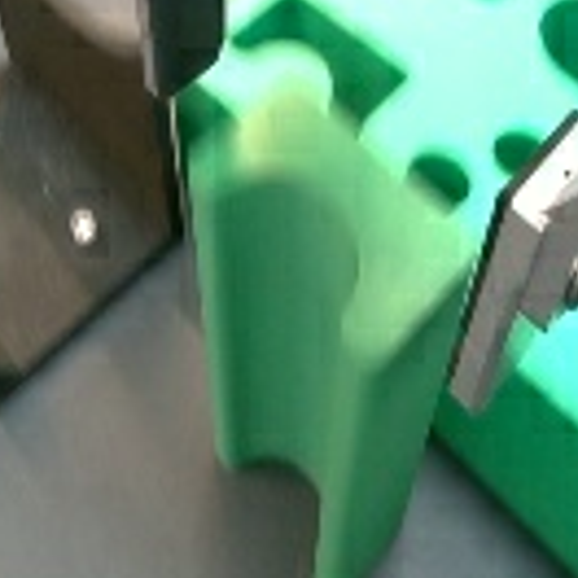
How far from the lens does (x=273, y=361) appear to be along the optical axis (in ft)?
0.649

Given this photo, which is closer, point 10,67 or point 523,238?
point 523,238

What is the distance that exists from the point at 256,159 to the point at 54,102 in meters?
0.177

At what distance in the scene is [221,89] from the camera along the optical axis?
0.247 meters

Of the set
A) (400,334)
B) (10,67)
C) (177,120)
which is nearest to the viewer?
(400,334)

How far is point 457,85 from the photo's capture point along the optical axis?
0.250 meters

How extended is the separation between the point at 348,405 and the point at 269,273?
0.041m

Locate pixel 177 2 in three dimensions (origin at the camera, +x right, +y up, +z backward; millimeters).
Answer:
(-25, 48, -154)

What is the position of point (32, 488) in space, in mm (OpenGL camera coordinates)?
(-86, -50, -225)

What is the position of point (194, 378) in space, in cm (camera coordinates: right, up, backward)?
(-3.4, -2.5, -24.8)

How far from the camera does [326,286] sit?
0.168 metres

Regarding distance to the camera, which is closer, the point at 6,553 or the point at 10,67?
the point at 6,553

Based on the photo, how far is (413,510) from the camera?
0.738 ft

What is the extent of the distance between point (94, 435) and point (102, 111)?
96 mm

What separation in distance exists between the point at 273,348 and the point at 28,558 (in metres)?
0.096

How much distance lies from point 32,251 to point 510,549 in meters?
0.192

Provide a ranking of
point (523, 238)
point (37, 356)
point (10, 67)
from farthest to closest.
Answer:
point (10, 67)
point (37, 356)
point (523, 238)

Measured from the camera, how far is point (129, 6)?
355 mm

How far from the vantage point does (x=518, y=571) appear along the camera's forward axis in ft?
0.707

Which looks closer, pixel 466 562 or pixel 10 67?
pixel 466 562

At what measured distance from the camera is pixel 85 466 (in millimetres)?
230

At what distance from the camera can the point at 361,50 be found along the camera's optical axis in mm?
266

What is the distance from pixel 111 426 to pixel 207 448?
3.5cm
